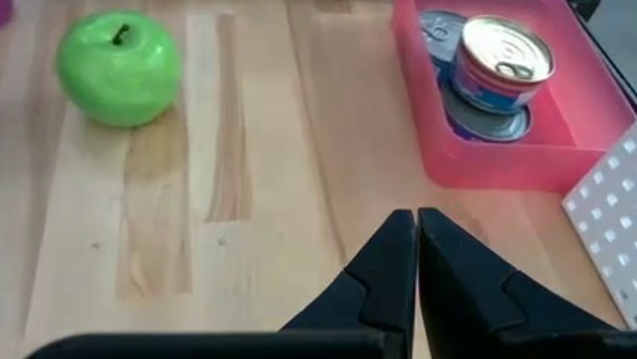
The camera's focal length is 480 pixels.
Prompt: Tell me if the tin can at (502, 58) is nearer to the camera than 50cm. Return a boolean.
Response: true

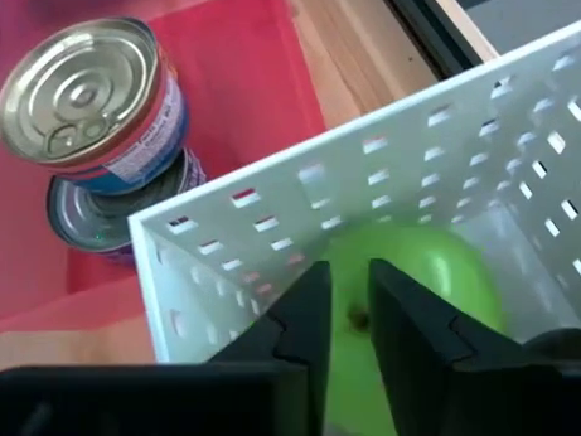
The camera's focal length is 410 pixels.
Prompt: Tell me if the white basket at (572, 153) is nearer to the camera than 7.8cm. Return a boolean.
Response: false

